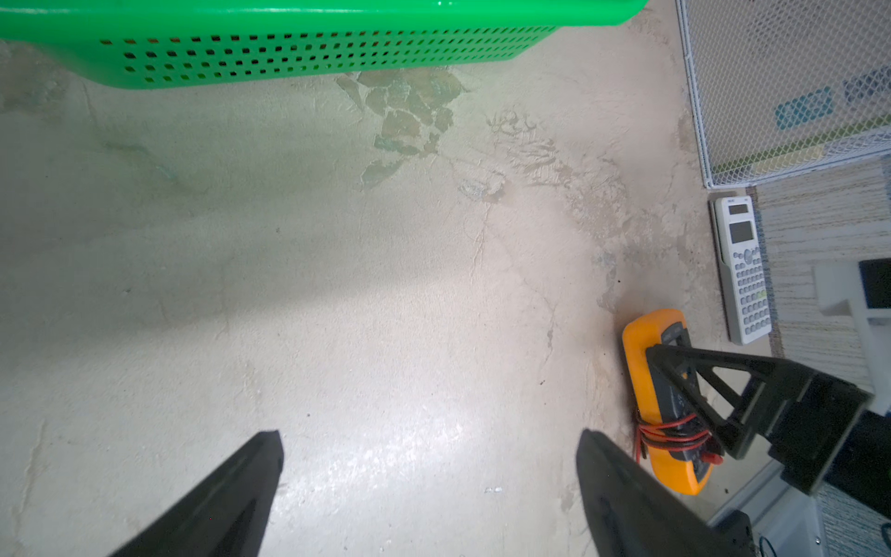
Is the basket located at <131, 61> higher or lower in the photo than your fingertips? higher
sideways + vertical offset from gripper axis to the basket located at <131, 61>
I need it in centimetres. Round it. 13 cm to the left / 10 cm up
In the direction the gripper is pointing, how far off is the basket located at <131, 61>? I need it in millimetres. 92 mm
